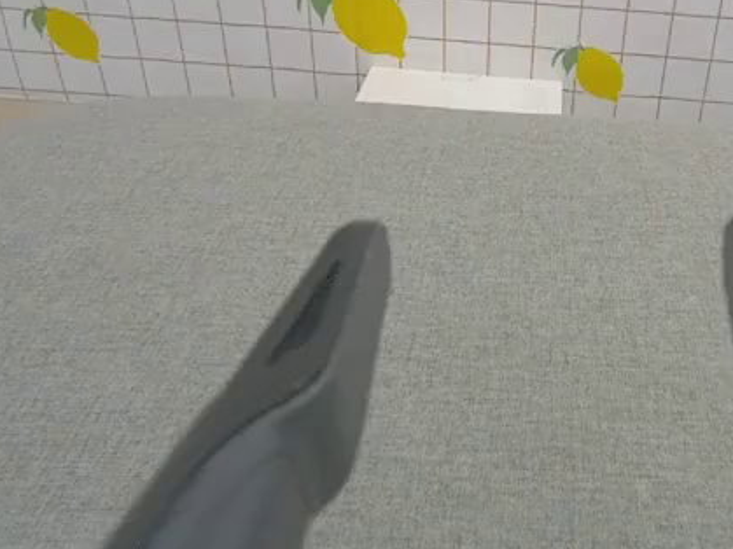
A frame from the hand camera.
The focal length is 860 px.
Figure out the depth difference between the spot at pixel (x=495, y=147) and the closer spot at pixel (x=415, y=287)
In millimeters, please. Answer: 85 millimetres
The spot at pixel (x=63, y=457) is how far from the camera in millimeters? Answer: 273 millimetres
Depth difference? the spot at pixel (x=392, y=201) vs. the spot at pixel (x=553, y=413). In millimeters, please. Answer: 100 millimetres
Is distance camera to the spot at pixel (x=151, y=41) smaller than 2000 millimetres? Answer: Yes
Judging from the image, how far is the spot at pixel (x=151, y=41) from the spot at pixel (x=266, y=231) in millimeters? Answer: 714 millimetres
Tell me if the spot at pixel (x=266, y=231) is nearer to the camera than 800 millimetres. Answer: Yes
